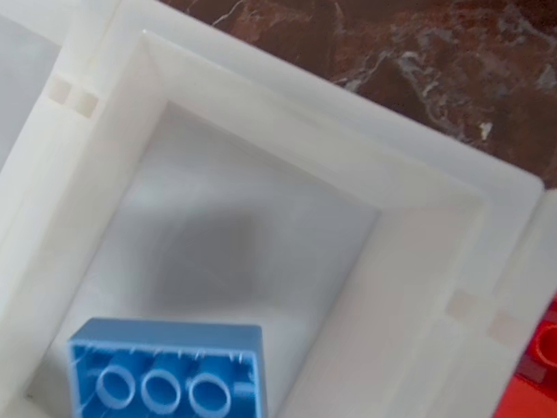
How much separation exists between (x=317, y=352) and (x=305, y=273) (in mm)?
29

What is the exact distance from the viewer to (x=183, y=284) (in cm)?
20.3

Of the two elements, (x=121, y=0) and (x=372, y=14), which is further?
(x=372, y=14)

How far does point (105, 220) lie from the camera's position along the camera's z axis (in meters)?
0.190

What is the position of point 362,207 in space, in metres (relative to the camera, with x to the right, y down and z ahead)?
(0.030, -0.001, 0.211)

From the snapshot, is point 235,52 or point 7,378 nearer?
point 235,52

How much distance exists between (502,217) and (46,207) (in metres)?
0.120

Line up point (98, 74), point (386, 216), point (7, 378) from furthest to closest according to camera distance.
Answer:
point (386, 216)
point (7, 378)
point (98, 74)

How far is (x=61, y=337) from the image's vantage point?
19.5 cm

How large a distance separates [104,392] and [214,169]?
0.329 ft

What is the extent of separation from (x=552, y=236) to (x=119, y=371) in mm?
117

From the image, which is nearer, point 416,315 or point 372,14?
point 416,315

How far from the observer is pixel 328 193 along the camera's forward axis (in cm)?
21.0

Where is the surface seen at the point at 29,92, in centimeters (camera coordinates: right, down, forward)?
(-11.8, -5.2, 19.6)

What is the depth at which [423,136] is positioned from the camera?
137 millimetres

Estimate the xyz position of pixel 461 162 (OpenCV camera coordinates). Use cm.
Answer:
(4.3, -1.1, 13.8)

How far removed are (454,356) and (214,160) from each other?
111mm

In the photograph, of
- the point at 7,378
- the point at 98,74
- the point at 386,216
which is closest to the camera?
the point at 98,74

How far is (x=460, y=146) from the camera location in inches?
5.43

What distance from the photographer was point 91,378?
0.141 metres

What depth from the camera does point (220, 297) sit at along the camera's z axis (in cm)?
20.5

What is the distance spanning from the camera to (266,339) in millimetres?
206

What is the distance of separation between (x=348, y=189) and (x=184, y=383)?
10.1 centimetres
